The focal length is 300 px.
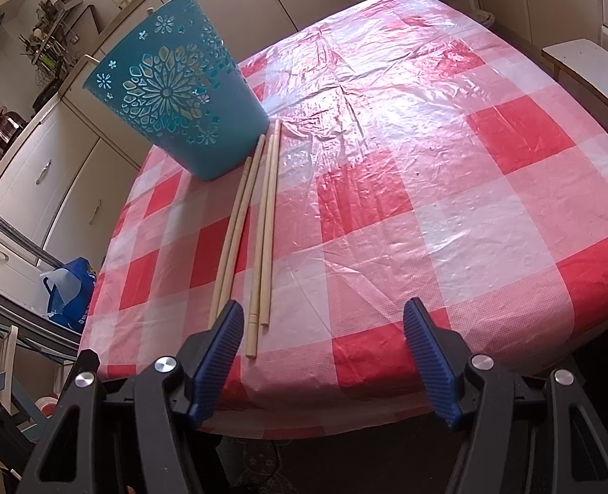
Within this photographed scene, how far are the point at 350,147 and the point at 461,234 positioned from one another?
10.6 cm

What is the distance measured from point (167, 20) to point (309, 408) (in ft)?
0.883

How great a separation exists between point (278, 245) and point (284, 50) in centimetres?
35.7

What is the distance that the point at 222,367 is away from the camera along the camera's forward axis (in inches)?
3.75

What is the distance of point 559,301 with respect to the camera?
89mm

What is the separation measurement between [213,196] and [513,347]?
252mm

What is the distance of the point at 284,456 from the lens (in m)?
0.507

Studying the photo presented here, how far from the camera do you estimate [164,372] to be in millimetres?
75

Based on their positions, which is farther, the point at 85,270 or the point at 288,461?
the point at 85,270

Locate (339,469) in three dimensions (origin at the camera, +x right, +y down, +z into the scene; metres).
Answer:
(0.058, 0.425, 0.447)

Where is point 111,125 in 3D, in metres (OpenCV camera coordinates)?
(-1.000, -0.599, 1.202)

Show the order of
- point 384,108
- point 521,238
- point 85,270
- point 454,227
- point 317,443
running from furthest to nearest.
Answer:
point 85,270 → point 317,443 → point 384,108 → point 454,227 → point 521,238

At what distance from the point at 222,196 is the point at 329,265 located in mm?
137

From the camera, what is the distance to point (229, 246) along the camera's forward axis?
0.204 meters

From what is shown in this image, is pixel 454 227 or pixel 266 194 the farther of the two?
pixel 266 194

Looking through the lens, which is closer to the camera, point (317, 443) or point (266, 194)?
point (266, 194)

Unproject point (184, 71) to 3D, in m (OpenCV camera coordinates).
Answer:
(-0.094, -0.132, 0.186)

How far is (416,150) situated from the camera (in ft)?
0.558

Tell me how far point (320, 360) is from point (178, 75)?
0.216 metres

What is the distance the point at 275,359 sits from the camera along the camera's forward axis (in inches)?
5.76

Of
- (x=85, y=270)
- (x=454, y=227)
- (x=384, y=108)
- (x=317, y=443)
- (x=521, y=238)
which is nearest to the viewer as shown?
(x=521, y=238)

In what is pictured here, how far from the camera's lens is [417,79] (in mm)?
205

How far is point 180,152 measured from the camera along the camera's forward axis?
24.3 cm
